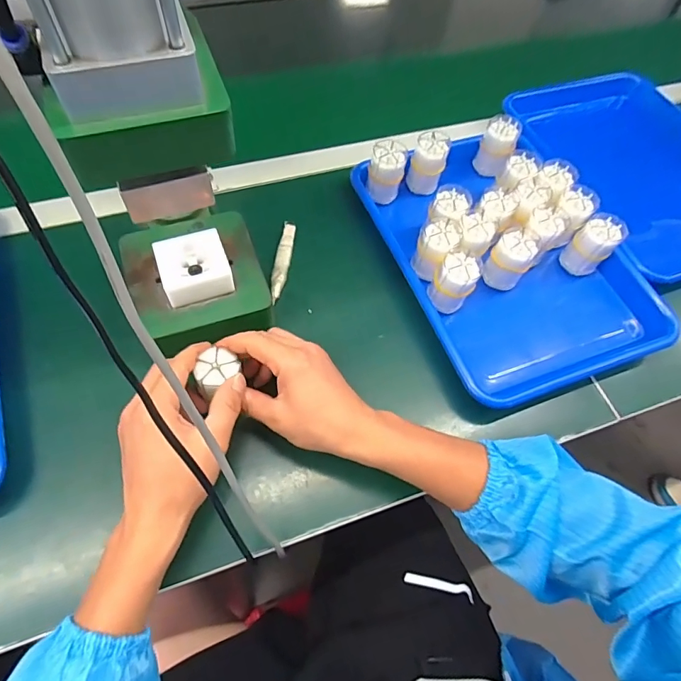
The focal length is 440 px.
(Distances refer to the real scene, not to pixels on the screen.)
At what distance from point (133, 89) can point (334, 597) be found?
0.559m

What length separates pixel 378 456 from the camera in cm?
34.7

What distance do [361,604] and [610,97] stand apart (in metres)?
0.820

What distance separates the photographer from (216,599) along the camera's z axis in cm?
50.8

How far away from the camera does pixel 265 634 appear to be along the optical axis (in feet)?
1.665

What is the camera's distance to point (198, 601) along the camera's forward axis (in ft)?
1.614

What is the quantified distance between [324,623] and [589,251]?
52.3cm

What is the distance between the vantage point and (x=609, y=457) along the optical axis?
1.235 meters

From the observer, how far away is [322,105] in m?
1.765

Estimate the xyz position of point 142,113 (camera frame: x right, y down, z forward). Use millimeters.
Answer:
(-110, -126, 241)

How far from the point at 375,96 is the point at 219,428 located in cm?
169.0

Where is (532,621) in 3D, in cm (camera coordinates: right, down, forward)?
(31.2, 46.0, 74.0)

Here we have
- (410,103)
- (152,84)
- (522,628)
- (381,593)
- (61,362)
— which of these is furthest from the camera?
(410,103)

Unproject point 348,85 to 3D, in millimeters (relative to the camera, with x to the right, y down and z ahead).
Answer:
(27, -971, 1692)

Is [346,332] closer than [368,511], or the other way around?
[368,511]

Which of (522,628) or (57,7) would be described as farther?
(522,628)

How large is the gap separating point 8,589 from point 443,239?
0.473 metres

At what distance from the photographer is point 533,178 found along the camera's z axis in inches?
19.67

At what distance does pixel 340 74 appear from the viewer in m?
1.677

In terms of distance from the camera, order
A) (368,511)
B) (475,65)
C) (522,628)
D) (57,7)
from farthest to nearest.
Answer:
(475,65) > (522,628) > (368,511) > (57,7)

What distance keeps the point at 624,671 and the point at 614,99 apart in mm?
751

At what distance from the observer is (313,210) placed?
1.734ft

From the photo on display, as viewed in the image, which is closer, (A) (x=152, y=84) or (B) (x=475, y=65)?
(A) (x=152, y=84)
